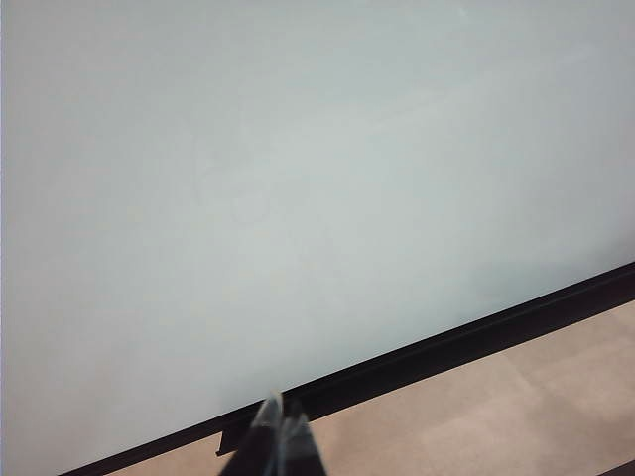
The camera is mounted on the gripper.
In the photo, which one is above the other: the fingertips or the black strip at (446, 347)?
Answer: the black strip at (446, 347)
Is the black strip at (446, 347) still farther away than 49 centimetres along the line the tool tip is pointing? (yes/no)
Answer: no
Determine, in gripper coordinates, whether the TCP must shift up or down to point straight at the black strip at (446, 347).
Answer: down
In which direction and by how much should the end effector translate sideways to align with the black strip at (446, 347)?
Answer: 11.6 centimetres right
